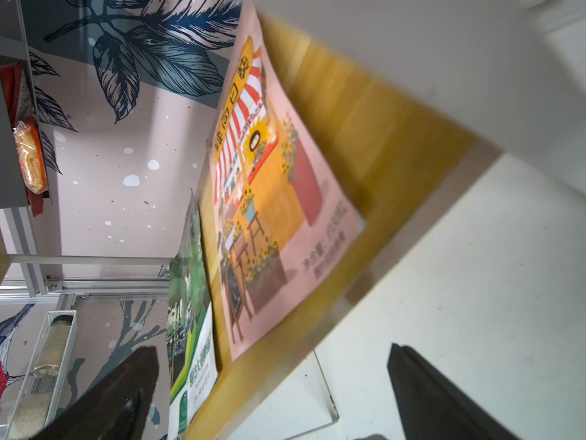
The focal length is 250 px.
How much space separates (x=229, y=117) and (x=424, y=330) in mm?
220

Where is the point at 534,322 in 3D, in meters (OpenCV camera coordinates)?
(0.145, 0.058, 0.163)

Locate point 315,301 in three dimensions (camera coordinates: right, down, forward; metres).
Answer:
(0.007, 0.024, 0.080)

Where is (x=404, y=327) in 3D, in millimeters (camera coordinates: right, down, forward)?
(97, 88, 228)

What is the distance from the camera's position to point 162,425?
0.56m

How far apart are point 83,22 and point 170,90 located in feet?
0.44

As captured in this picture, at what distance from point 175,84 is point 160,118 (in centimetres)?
6.8

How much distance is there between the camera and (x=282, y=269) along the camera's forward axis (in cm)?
9.6

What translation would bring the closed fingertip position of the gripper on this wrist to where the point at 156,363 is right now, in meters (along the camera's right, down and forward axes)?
(-0.048, 0.005, 0.001)

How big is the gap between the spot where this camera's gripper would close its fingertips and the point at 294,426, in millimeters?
319

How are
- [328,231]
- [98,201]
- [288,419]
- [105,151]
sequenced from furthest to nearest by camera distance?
[98,201] > [105,151] > [288,419] > [328,231]

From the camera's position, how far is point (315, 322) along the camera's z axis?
0.08 m

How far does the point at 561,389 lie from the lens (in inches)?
5.98

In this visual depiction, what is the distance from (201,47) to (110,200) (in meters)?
0.36

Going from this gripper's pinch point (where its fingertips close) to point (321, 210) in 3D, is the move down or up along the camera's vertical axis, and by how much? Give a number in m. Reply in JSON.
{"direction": "up", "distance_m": 0.053}

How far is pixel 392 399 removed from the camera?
0.754 feet

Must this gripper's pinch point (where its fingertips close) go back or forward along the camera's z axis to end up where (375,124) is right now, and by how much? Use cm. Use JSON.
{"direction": "back", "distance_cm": 2.6}

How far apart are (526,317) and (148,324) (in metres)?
0.79

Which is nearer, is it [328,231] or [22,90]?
[328,231]

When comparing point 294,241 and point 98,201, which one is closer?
point 294,241

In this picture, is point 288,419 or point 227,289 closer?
point 227,289

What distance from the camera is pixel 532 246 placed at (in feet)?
0.55

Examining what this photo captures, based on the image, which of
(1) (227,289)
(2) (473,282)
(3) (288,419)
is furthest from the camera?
(3) (288,419)

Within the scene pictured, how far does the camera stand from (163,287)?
0.73m

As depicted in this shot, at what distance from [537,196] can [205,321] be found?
0.756ft

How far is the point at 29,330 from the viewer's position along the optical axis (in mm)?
533

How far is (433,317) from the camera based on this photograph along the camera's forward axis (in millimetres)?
210
